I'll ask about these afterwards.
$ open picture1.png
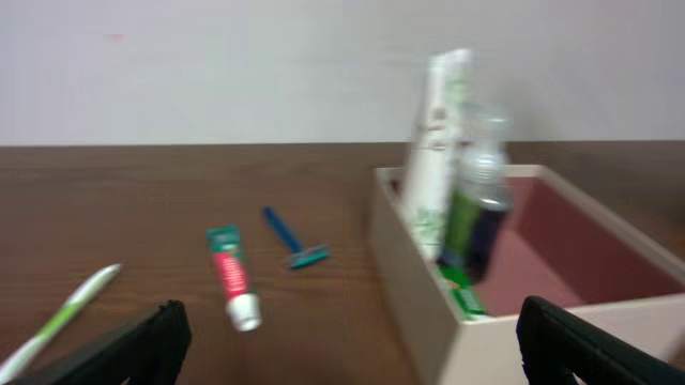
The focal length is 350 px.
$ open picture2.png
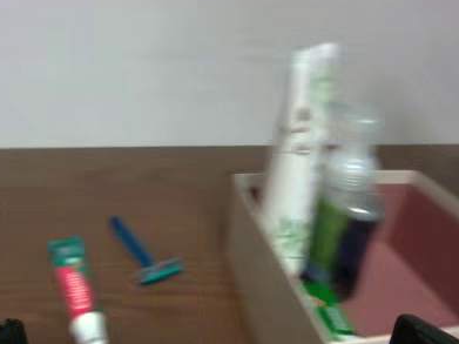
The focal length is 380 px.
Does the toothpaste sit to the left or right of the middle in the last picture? left
